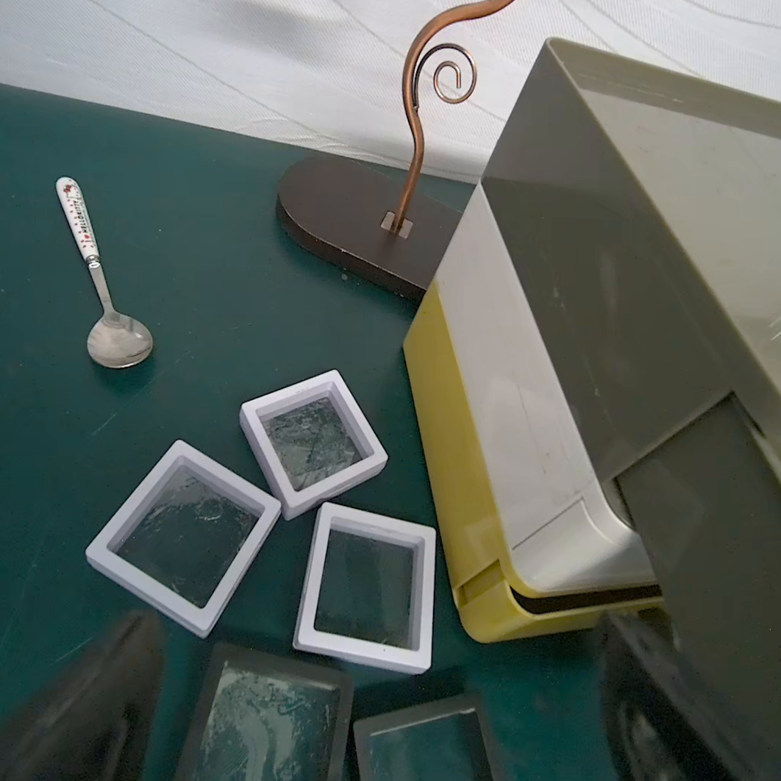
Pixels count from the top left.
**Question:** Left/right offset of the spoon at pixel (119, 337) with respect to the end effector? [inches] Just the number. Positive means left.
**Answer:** 6.3

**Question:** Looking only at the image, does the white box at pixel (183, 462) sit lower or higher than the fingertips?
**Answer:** higher

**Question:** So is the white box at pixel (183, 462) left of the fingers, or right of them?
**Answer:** left

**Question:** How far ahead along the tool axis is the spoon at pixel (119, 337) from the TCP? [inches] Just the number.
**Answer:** 8.5

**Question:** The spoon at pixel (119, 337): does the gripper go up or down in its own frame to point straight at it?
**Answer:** down

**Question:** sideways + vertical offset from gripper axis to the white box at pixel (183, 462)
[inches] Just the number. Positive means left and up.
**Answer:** 4.3, -3.2

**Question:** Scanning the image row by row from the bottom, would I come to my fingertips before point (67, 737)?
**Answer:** no

